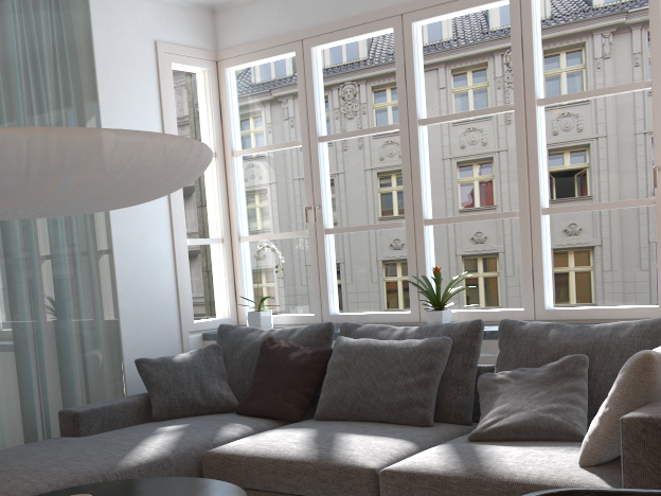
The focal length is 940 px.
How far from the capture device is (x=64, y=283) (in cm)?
499

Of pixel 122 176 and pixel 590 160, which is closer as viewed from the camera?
pixel 122 176

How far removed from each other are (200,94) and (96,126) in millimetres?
38537

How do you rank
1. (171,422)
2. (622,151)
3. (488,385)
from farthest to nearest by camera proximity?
(622,151) → (171,422) → (488,385)

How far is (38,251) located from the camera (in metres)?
4.88

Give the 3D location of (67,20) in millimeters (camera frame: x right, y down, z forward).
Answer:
(-1388, -1186, 5151)

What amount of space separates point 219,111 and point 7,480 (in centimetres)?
302

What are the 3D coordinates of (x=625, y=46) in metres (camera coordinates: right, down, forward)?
(17.92, -12.12, 58.47)

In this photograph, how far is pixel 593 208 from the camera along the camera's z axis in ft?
14.9

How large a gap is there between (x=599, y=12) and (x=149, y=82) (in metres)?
58.1

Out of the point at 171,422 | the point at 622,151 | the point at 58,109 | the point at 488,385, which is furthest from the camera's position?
the point at 622,151

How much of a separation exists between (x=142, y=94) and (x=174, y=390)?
5.79 feet

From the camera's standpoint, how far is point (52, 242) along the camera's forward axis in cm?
495

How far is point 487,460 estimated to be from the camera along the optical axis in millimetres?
3379

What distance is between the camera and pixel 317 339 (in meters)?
4.82

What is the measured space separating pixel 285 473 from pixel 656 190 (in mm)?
2137

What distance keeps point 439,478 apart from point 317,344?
159cm

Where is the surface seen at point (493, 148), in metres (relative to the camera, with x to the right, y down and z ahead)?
(10.86, -6.52, 63.63)

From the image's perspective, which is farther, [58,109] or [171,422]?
[58,109]

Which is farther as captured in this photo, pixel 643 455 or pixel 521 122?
pixel 521 122

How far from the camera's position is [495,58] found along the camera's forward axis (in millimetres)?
63412

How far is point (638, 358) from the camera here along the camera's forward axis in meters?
3.06

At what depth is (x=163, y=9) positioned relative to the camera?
570 centimetres
